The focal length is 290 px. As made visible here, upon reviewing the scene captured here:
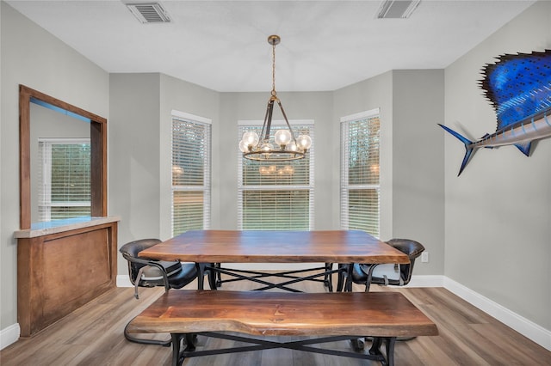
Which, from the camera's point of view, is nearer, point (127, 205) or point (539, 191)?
point (539, 191)

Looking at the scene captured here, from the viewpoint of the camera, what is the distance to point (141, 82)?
147 inches

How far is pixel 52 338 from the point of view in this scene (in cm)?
241

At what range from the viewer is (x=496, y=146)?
109 inches

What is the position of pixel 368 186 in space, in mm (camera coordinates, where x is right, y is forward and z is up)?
(1271, 4012, -53)

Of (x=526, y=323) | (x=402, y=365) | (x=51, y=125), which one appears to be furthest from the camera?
(x=51, y=125)

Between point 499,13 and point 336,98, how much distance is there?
2.12 meters

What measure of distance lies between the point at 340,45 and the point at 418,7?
2.69 ft

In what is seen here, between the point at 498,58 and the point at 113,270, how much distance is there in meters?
4.62

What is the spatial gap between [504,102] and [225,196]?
344 cm

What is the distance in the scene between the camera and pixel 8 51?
236cm

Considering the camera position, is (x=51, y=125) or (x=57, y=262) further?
(x=51, y=125)

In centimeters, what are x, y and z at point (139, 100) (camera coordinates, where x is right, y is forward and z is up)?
(-173, 372, 105)

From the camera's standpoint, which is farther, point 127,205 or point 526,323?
point 127,205

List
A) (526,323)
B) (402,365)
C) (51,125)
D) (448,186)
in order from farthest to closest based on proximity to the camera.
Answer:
(51,125), (448,186), (526,323), (402,365)

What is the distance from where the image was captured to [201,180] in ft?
14.1

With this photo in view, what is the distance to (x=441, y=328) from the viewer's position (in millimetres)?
2582

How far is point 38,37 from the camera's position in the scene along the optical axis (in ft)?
8.75

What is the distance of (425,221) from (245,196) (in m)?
2.50

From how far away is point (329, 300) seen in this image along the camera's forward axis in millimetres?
1985

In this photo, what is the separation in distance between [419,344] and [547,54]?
7.70ft

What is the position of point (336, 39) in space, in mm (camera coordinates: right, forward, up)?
(609, 2932, 1439)

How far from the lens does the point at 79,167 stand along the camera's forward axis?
469cm
